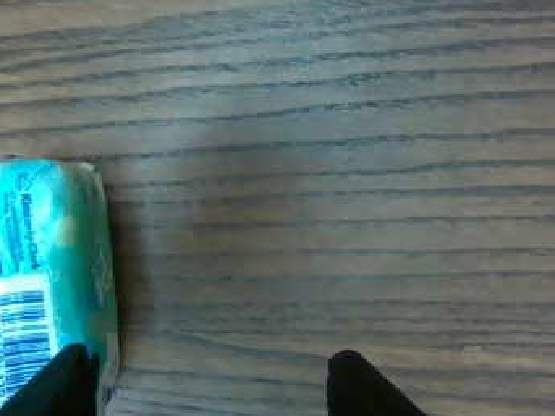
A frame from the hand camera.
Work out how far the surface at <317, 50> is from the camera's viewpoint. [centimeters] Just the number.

16.6

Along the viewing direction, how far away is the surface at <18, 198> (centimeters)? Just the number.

11.3

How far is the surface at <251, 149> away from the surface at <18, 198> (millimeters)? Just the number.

75

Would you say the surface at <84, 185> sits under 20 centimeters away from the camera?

Yes.

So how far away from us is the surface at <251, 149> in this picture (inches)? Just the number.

6.6

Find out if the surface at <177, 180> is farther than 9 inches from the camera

No.

